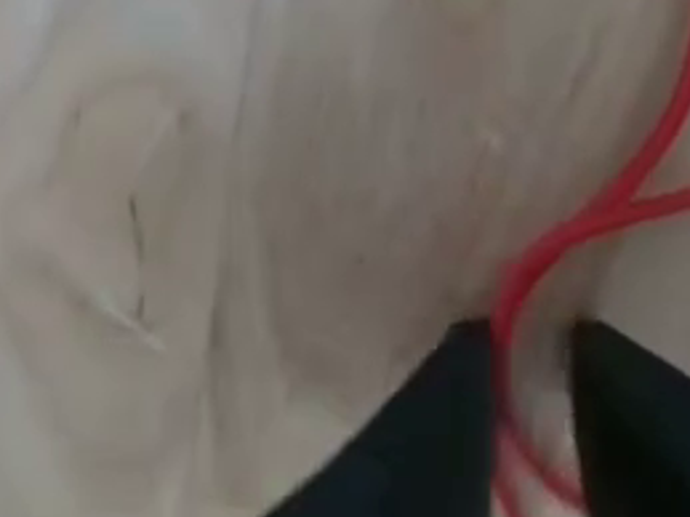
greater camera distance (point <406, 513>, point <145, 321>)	point <145, 321>
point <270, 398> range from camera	4.2 in
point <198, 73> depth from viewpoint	3.7 in
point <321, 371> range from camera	4.2 in
